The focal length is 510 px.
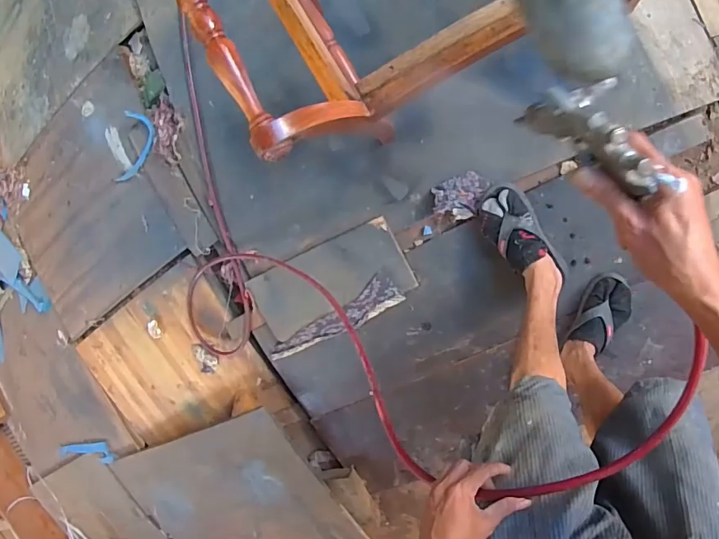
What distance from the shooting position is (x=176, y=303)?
1367 millimetres

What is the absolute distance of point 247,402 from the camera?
142.0 cm

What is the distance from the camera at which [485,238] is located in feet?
3.362

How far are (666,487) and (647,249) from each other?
34.6 cm

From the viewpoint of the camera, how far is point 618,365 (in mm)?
1065

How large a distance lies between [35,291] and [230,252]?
886 mm

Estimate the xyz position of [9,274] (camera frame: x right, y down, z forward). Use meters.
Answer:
(-1.365, 0.000, 1.605)

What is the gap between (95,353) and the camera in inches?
60.59

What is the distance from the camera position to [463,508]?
479 millimetres

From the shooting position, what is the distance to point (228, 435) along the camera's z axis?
133.5 centimetres

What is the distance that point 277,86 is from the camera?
1.121 meters

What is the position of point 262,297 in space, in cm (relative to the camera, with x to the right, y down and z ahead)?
(-24.1, 6.7, 124.3)

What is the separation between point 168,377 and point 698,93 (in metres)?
1.622

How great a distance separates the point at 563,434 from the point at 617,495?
0.359ft

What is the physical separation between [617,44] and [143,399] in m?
1.642

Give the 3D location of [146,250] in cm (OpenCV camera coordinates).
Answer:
(-60.7, -5.6, 134.4)

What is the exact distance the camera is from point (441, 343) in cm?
117.8
